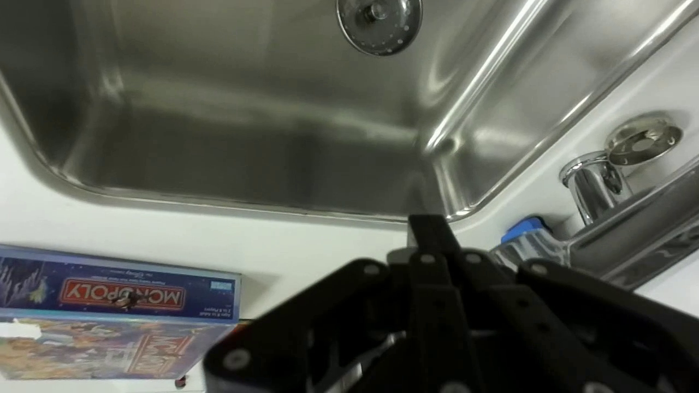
[request] Could you estimate how far the Monopoly box at column 120, row 295 is from the camera?
A) 86.4cm
B) 48.8cm
C) 152.8cm
D) 27.6cm
[reply] B)
[request] Give me the direct distance from the Monopoly box at column 120, row 295 to the spot at column 579, row 198.
A) 51.9cm
B) 27.4cm
[reply] A)
[request] Estimate how far the spot at column 256, row 38 lies from the spot at column 540, row 360 in the physical scene.
A) 22.8cm
B) 39.7cm
[reply] B)
[request] Please tell me the depth of the spot at column 196, row 37 as seen from the camera.
A) 22.8cm
B) 39.4cm
[reply] B)
[request] If I'm looking through this camera, how far away is the spot at column 540, row 360?
A) 4.6cm
B) 2.7cm
C) 13.4cm
D) 7.9cm
[reply] D)
